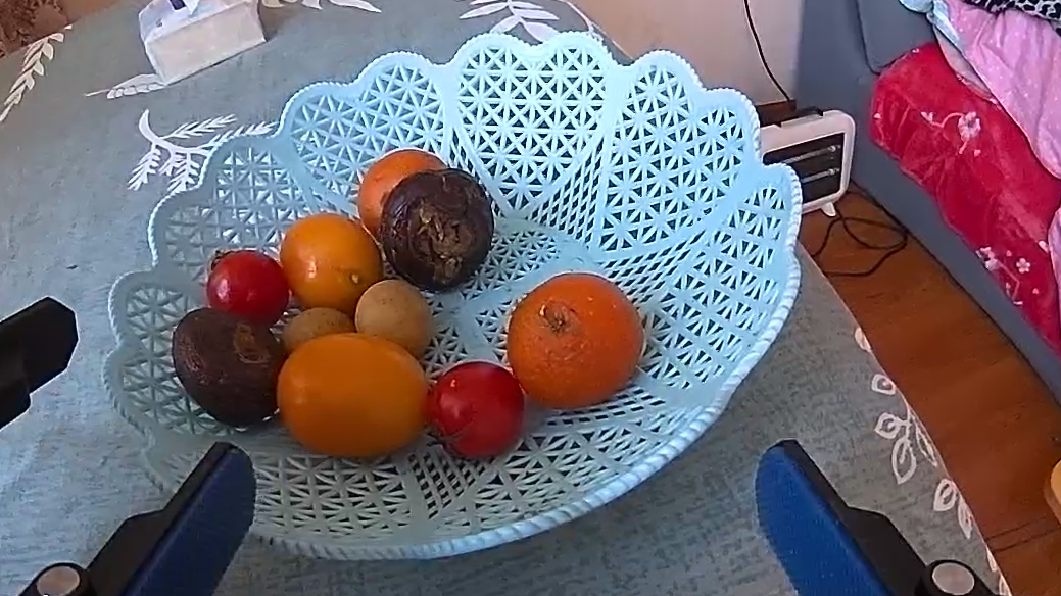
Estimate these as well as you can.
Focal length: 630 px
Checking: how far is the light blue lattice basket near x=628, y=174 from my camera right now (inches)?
approx. 9 inches
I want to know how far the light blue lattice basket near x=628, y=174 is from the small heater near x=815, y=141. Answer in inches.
approx. 47 inches
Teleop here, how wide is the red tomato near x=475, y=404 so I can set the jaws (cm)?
approx. 3 centimeters
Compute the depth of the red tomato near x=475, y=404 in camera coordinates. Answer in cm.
approx. 17 centimeters
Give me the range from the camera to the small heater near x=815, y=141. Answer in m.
approx. 1.20 meters
